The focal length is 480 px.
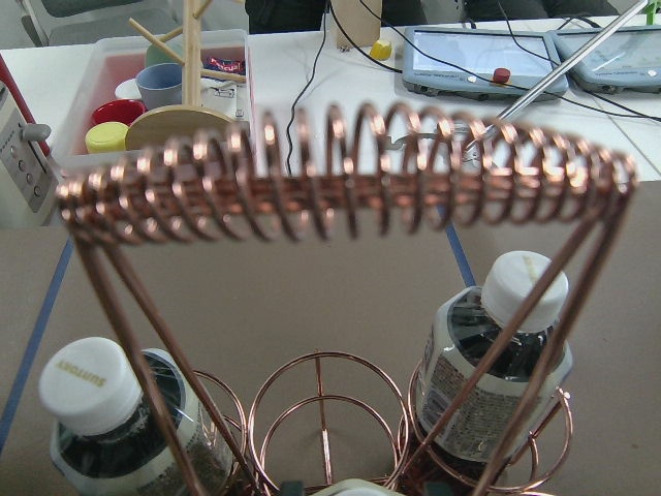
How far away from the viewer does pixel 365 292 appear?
1.503 ft

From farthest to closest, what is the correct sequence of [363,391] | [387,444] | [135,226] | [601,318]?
[601,318] → [363,391] → [387,444] → [135,226]

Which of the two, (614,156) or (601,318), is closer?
(614,156)

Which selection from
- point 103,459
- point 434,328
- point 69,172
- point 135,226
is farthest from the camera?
point 69,172

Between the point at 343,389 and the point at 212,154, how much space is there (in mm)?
341

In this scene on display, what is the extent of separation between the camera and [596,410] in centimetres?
37.8

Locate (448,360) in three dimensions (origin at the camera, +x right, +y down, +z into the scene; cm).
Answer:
(5.2, 4.9, 21.4)

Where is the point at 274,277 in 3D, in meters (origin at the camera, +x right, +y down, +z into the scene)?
(-0.056, 0.026, 0.472)

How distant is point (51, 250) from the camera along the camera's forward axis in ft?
1.64

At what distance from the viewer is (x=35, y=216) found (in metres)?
0.62

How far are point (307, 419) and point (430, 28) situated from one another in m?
0.91

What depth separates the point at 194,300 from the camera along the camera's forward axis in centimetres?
45.4

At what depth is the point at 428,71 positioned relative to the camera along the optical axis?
89.0 centimetres

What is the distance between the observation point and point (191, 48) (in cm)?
67.0

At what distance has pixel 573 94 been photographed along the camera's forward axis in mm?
891

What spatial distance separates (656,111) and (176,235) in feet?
3.33

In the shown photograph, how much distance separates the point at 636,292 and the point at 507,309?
0.34m

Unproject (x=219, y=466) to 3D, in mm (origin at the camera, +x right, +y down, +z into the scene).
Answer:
(-54, 104, 231)

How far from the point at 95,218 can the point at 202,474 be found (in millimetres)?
178

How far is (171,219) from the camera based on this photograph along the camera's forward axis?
77mm

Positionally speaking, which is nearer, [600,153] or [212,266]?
[600,153]

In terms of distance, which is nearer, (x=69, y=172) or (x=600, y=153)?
(x=600, y=153)

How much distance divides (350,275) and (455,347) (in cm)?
26.4
